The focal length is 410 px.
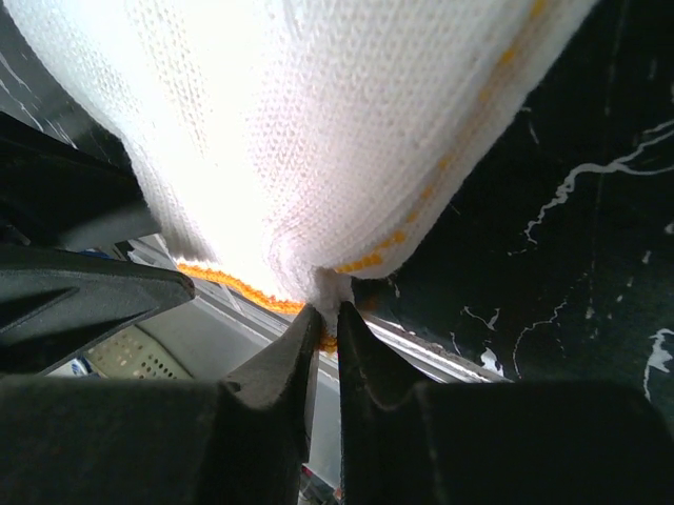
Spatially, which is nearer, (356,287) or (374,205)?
(374,205)

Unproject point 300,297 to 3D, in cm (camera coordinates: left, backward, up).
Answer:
(1.2, -13.1, -1.3)

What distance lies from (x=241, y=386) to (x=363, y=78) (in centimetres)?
5.6

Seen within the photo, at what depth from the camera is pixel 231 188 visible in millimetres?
105

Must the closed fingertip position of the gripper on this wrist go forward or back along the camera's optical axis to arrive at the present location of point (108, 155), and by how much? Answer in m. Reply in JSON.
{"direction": "forward", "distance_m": 0.052}

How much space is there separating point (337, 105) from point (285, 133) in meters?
0.015

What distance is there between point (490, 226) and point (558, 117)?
29mm

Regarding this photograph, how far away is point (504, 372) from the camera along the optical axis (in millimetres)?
127

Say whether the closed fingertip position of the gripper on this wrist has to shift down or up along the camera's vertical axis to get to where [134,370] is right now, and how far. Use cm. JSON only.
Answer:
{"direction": "down", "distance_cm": 15.3}

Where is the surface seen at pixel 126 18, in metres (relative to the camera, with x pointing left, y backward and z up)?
(0.045, -0.088, 0.051)

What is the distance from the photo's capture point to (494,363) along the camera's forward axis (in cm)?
12.6

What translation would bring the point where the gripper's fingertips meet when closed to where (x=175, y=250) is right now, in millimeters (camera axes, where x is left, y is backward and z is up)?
(58, -4, 22)

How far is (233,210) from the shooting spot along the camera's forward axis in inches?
4.38

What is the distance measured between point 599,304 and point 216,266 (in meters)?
0.117

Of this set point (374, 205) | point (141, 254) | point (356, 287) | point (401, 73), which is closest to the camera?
point (401, 73)

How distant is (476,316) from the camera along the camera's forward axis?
0.378ft

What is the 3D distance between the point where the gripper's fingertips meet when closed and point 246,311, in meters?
0.113

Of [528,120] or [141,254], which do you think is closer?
[528,120]

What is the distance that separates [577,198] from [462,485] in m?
0.062

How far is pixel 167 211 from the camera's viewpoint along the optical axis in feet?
0.453

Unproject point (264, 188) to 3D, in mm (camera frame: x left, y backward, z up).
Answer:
(17, -96, 16)

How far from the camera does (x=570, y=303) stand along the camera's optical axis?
0.091 m

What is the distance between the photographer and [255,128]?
0.285 feet

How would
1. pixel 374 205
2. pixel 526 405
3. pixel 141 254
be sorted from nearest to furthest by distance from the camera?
pixel 526 405 < pixel 374 205 < pixel 141 254

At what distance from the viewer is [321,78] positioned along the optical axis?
6.9 cm

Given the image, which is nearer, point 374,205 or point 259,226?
point 374,205

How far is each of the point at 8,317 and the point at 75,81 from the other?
78mm
